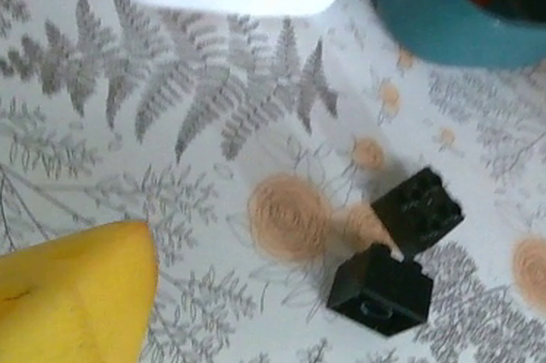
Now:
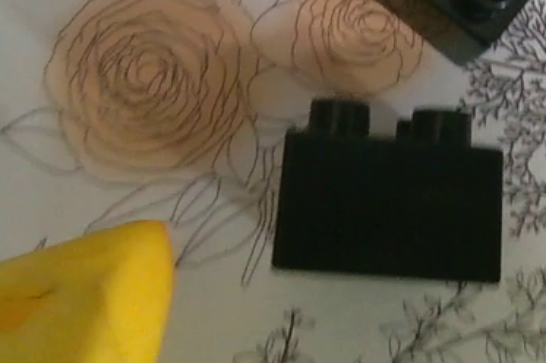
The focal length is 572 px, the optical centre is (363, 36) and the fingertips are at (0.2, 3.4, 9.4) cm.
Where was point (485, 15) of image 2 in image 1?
[427, 234]
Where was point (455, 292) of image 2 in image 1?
[388, 355]
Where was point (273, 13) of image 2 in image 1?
[340, 211]
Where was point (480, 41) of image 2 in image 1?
[419, 247]
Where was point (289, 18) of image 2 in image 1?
[345, 215]
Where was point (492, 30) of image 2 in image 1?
[428, 241]
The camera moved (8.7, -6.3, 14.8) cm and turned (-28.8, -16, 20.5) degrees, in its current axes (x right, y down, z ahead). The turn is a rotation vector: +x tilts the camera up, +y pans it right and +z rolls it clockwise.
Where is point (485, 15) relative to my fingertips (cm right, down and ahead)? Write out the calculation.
Match in image 1: (427, 234)
Lens distortion: small
With the camera's turn undone = (427, 234) rotated by (28.8, 16, -20.5) degrees = (611, -121)
Shift in y = -121 - 15 = -136 px
Pixels from centre = -121 - 36 = -157 px
Depth = (focal length · move down - pixels from centre · move ahead) / shift = (572 · (-6.3) - (-157) · 14.8) / (-136) = (-3603.6 - (-2323.6)) / (-136) = -1280 / (-136) = 9.4 cm
Right of the camera = (x - centre x) · depth / focal length = (485 - 363) · 9.4 / 572 = 2.0 cm
Down from the camera = (y - centre y) · depth / focal length = (15 - 36) · 9.4 / 572 = -0.3 cm
From the fingertips = (right, down, depth) - fingertips = (2.0, -0.3, 9.4) - (0.2, 3.4, 9.4) = (1.8, -3.7, 0.0) cm
Between the fingers? no
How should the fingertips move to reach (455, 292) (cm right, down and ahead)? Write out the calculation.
Match in image 1: (388, 355)
Lens distortion: small
With the camera's turn undone = (388, 355) rotated by (28.8, 16, -20.5) degrees = (597, -1)
Shift in y = -1 - 292 = -293 px
Pixels from centre = -1 - 36 = -37 px
Depth = (focal length · move down - pixels from centre · move ahead) / shift = (572 · (-6.3) - (-37) · 14.8) / (-293) = (-3603.6 - (-547.6)) / (-293) = -3056 / (-293) = 10.4 cm
Right of the camera = (x - centre x) · depth / focal length = (455 - 363) · 10.4 / 572 = 1.7 cm
Down from the camera = (y - centre y) · depth / focal length = (292 - 36) · 10.4 / 572 = 4.7 cm
From the fingertips = (right, down, depth) - fingertips = (1.7, 4.7, 10.4) - (0.2, 3.4, 9.4) = (1.5, 1.3, 1.0) cm
Between the fingers? maybe
